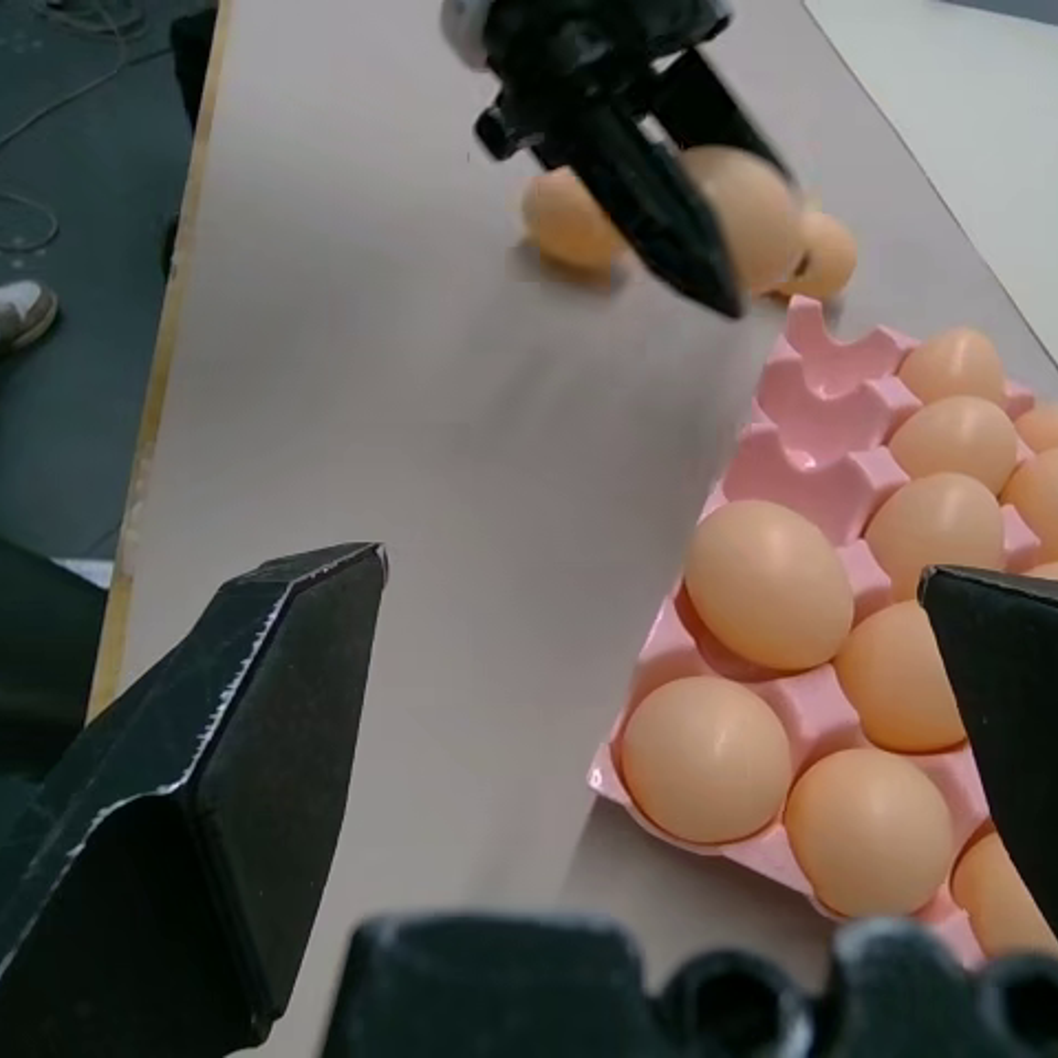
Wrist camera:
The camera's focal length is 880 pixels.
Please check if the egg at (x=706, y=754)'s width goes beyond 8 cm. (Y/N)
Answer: N.
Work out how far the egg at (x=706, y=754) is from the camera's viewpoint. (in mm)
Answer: About 198 mm from the camera.
